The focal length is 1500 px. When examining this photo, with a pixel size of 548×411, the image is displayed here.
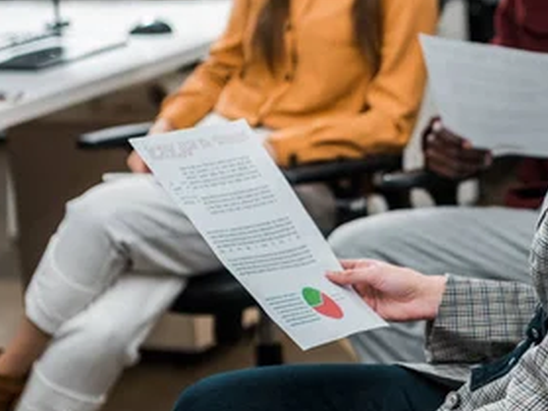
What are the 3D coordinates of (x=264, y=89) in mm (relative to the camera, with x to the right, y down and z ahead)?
(-18, -217, 2823)

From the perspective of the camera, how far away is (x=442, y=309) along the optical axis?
1.58m

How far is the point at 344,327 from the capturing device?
1486mm

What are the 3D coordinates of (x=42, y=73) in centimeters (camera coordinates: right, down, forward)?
(-43, -25, 287)

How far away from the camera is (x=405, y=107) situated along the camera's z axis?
2.62m

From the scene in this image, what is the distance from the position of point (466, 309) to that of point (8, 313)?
2.31 meters

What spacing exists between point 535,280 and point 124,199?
3.92 ft

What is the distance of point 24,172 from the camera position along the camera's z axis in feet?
10.9

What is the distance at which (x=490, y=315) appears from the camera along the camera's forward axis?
1577 millimetres

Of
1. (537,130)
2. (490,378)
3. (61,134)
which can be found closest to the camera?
(490,378)

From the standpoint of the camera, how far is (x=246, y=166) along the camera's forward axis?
62.7 inches

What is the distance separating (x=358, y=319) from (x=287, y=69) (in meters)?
1.33

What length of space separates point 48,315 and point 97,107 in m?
1.22

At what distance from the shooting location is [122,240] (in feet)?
7.93

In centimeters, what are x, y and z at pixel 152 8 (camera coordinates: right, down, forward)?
(-29, -47, 361)

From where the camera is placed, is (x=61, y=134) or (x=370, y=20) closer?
(x=370, y=20)

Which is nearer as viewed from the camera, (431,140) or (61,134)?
(431,140)

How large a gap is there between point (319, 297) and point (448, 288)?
15 cm

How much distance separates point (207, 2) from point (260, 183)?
7.05 feet

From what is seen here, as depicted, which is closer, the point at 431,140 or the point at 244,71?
the point at 431,140

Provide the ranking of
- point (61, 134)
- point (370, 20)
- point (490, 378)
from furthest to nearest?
point (61, 134)
point (370, 20)
point (490, 378)

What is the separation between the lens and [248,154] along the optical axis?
1.61 meters

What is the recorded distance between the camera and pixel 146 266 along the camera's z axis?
2437mm
